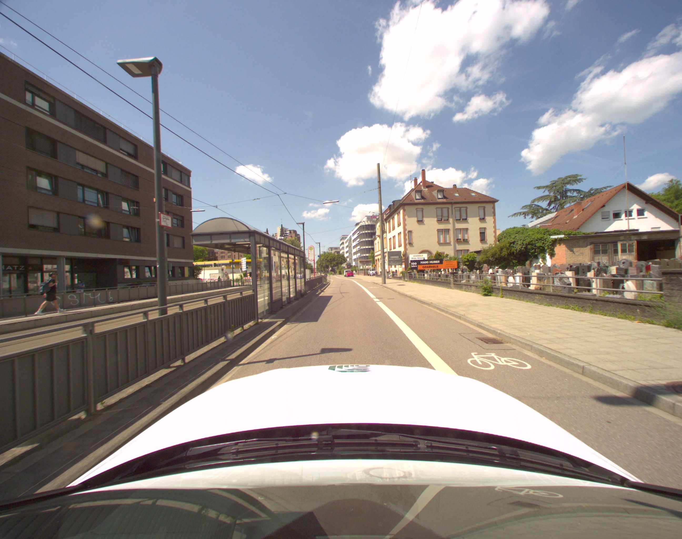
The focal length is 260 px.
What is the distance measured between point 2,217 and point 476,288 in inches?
1202

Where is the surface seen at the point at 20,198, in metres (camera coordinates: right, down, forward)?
(-23.34, -4.92, 18.33)

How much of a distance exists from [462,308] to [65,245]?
29982 millimetres

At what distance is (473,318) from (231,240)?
721 centimetres

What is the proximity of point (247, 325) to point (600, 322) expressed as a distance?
8525 millimetres

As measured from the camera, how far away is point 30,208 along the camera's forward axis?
18967 mm

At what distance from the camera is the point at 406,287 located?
19.5 meters

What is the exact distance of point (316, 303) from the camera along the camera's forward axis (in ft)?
41.2

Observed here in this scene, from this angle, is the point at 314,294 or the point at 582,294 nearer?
the point at 582,294

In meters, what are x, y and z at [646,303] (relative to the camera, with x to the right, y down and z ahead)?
(6.43, 0.74, 5.45)

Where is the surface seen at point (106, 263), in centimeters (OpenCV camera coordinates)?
(-2393, -50, 2555)

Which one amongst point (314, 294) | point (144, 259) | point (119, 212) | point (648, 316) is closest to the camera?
point (648, 316)

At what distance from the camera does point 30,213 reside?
62.2 ft

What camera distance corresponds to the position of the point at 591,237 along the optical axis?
68.3ft

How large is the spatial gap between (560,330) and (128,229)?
3635 centimetres

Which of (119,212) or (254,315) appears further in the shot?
(119,212)

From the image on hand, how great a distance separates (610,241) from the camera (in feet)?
66.8

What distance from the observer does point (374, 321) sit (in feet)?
25.2

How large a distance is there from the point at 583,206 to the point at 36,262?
64969 millimetres

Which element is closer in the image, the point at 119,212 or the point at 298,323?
the point at 298,323

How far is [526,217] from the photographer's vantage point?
7474 cm

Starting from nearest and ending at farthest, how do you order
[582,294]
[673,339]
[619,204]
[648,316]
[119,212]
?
[673,339] → [648,316] → [582,294] → [119,212] → [619,204]

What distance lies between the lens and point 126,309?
13.2 m
